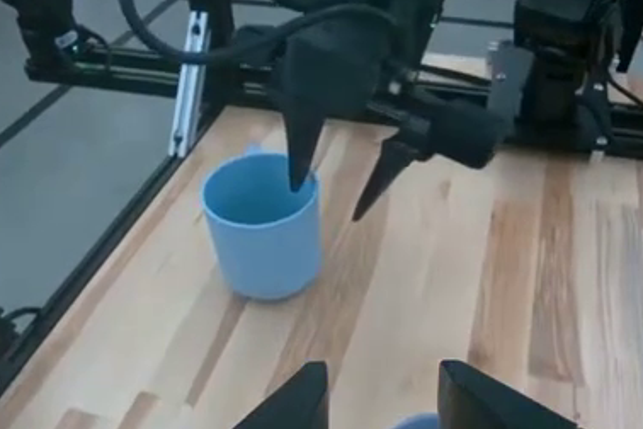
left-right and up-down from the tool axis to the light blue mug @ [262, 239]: left: 59 mm, down: 50 mm
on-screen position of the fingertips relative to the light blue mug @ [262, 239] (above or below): below
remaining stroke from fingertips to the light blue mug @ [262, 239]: 279 mm
